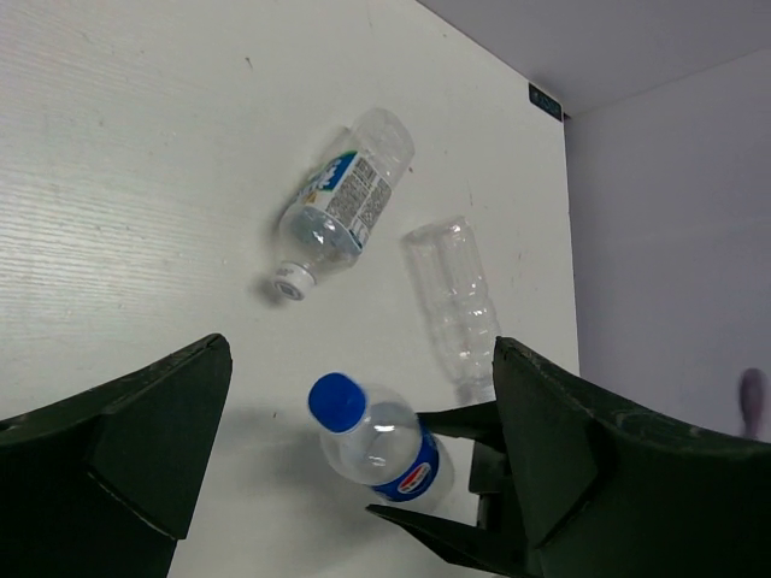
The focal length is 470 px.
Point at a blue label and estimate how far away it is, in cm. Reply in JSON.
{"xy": [413, 482], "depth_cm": 30.9}
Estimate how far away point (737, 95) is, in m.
0.684
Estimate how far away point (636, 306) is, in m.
0.766
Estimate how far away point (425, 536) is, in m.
0.331
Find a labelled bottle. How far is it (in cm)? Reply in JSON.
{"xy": [325, 228], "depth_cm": 37.2}
